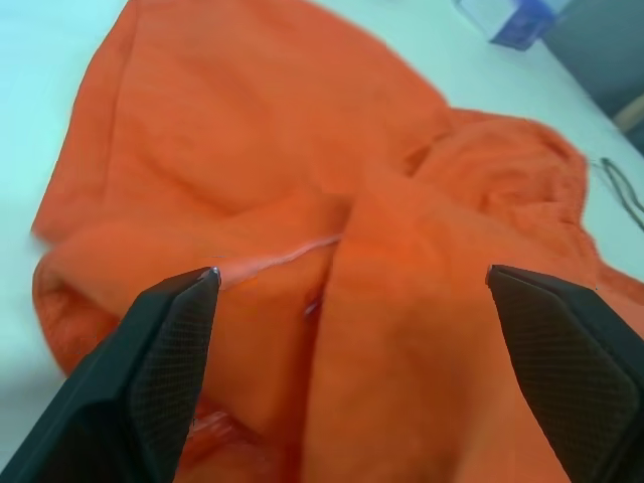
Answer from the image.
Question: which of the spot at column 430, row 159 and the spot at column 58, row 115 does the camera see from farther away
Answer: the spot at column 430, row 159

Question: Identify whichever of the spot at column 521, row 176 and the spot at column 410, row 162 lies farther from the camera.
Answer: the spot at column 521, row 176

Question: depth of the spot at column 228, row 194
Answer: around 16.2 cm

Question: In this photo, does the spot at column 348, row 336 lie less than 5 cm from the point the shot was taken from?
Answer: no

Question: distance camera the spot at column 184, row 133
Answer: around 16.7 cm

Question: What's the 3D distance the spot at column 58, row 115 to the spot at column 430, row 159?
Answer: around 20.3 cm

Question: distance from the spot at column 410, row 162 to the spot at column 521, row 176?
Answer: around 11.0 cm

